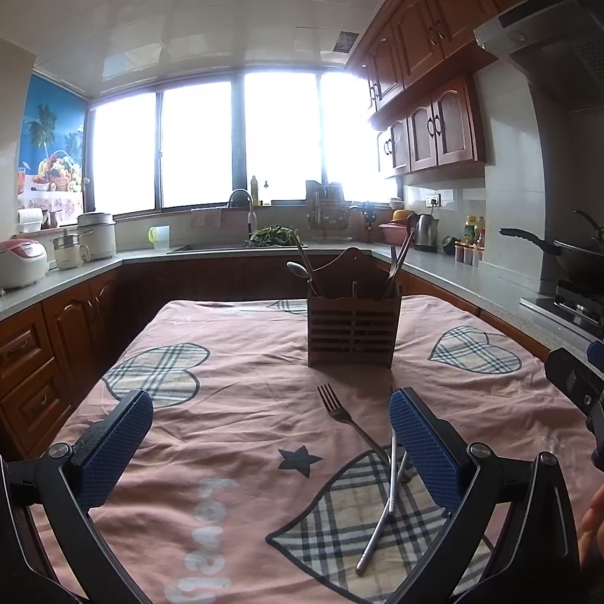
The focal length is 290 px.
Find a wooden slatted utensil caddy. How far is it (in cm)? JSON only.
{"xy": [353, 323], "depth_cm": 43.1}
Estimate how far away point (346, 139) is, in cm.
201.0
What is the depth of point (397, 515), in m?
0.187
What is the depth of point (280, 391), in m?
0.393
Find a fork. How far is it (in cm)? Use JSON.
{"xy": [335, 410], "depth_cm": 34.7}
